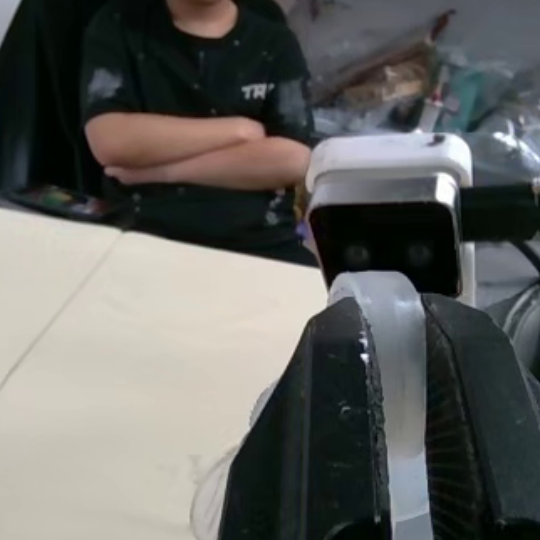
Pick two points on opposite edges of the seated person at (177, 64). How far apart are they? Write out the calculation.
Physical span ≈ 37.4 cm
Edges: (83, 64), (306, 64)
Span in the image = 306 − 83 = 223 px
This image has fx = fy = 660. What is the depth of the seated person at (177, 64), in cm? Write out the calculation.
Distance from the camera = focal length × physical span ÷ span in the image = 660 × 37.4 ÷ 223 = 110.7 cm
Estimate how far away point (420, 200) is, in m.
0.18
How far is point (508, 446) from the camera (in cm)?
6.5
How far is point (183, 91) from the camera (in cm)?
107.3
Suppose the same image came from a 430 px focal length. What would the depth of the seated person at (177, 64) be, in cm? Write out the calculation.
Distance from the camera = focal length × physical span ÷ span in the image = 430 × 37.4 ÷ 223 = 72.1 cm
